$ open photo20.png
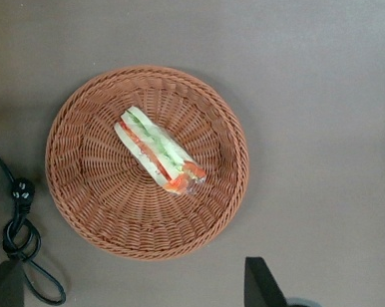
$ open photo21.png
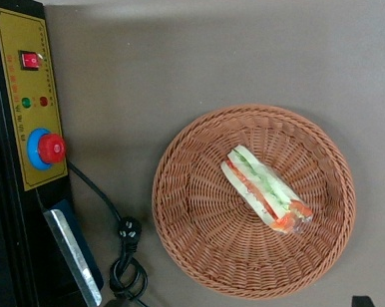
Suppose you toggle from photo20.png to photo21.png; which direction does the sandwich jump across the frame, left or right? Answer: right
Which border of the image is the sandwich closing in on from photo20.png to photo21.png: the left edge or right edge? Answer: right edge
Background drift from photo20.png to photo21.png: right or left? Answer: right
